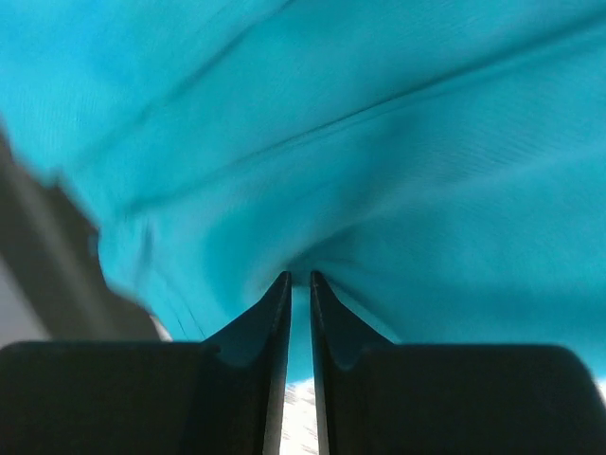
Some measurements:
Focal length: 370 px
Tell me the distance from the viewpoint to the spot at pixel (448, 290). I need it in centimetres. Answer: Approx. 12 centimeters.
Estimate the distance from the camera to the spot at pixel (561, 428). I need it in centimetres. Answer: Approx. 3 centimeters.
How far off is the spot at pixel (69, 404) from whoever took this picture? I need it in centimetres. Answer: Approx. 3 centimeters.
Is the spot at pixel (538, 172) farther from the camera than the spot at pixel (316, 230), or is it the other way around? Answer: The spot at pixel (316, 230).
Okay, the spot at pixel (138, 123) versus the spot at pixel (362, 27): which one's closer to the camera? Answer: The spot at pixel (362, 27).
